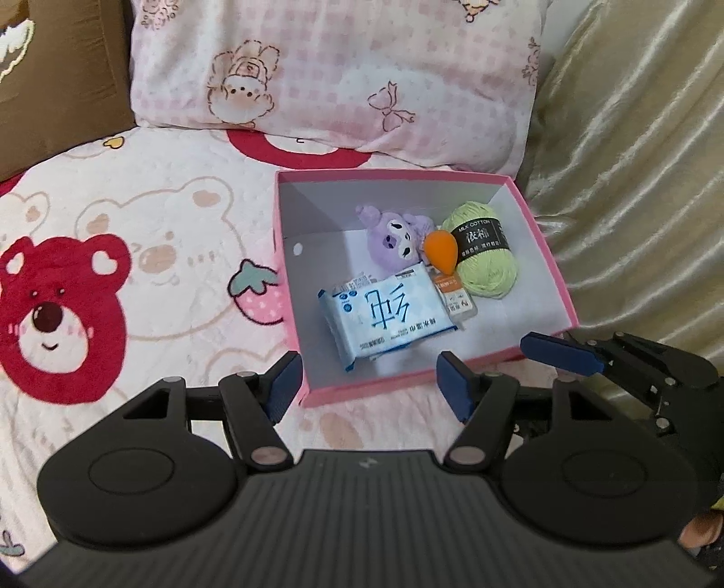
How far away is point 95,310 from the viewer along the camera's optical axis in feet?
0.94

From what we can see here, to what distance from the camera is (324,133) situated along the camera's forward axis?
0.46 meters

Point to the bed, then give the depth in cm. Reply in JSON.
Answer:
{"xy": [172, 253], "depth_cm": 34.4}

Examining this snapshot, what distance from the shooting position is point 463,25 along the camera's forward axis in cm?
35.8

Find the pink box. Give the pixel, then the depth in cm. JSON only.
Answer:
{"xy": [550, 267], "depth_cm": 34.0}

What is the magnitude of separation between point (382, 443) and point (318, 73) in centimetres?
45.6

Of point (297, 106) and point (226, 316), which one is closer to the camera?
point (226, 316)

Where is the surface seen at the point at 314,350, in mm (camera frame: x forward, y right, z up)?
(338, -53, -73)

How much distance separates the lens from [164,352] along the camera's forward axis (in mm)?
296

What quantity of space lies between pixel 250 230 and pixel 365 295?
0.541 ft

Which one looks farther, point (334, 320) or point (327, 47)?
point (327, 47)

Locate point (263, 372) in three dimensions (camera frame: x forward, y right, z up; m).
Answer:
(0.315, -0.101, -0.092)

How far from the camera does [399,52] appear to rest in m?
0.38

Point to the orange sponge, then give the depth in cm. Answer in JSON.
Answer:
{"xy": [440, 250], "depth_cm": 37.2}

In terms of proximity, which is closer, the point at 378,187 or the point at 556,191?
the point at 378,187

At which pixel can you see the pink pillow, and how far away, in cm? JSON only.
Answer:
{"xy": [345, 78], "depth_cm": 40.2}

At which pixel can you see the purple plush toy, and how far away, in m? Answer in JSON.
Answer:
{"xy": [394, 234], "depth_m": 0.380}

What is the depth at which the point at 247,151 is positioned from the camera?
430 millimetres

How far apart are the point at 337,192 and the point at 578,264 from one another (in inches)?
22.86

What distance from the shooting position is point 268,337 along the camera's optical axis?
0.33m

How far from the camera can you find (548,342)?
0.625ft

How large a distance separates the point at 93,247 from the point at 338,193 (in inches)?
12.20
